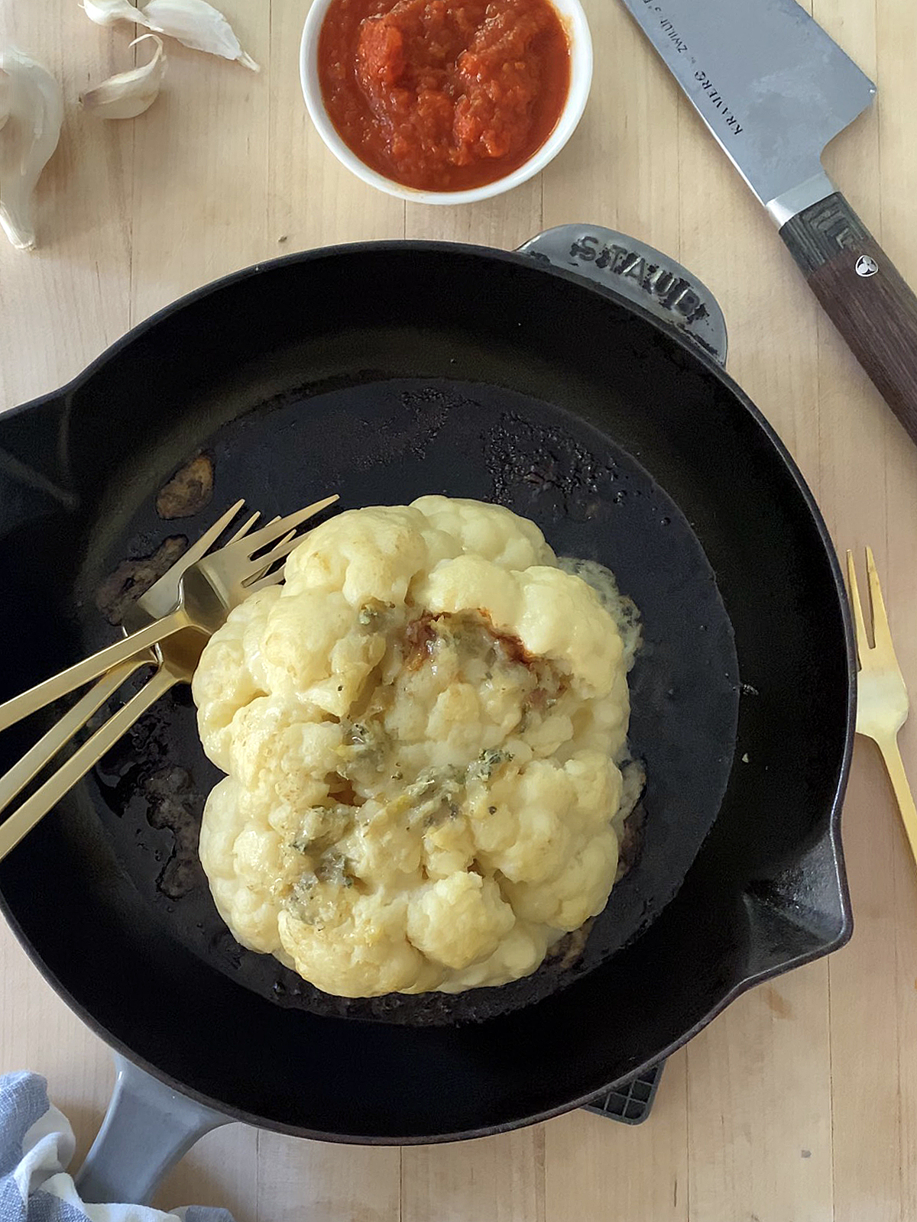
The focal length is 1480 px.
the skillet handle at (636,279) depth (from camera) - 51.1 cm
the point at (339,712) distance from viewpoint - 44.5 cm
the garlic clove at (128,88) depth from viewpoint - 52.4 cm
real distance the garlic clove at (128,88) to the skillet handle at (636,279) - 19.1 cm
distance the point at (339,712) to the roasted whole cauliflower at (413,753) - 2.7 cm
